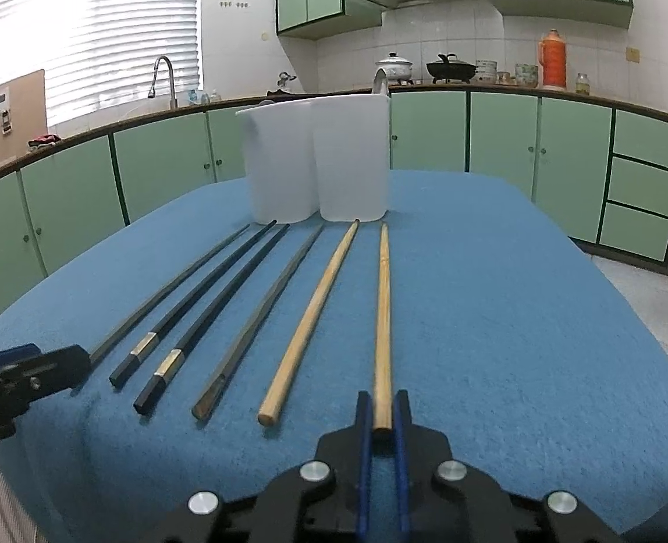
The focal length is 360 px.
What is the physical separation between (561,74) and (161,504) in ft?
6.218

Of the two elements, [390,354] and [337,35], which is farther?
[337,35]

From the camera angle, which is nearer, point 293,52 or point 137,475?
point 137,475

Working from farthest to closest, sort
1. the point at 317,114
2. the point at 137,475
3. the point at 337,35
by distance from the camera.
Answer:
1. the point at 337,35
2. the point at 317,114
3. the point at 137,475

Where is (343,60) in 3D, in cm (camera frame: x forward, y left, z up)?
(245.7, -1.9, 165.9)

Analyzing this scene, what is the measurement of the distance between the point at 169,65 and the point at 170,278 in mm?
1950

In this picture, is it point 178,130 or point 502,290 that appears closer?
point 502,290

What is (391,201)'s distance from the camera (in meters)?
0.401

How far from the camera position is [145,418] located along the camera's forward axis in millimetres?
132

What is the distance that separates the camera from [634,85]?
1268 millimetres

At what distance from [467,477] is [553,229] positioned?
1.002 feet

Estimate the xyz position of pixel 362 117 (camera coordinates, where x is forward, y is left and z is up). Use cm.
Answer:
(29.6, -2.2, 13.7)

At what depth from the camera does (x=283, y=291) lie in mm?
220

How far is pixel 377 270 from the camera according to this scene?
233mm

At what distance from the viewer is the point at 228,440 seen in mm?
119

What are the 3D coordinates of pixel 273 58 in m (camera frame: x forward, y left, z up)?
(2.291, 0.491, 1.584)

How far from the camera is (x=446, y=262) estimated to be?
9.39 inches

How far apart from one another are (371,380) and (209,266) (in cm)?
18.4

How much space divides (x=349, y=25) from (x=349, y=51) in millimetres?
263

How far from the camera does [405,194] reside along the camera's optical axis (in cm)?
42.9

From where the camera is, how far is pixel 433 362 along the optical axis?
147mm

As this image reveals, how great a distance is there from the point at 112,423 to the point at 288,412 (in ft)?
0.282

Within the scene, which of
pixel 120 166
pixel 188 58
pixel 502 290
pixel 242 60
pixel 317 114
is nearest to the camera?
pixel 502 290
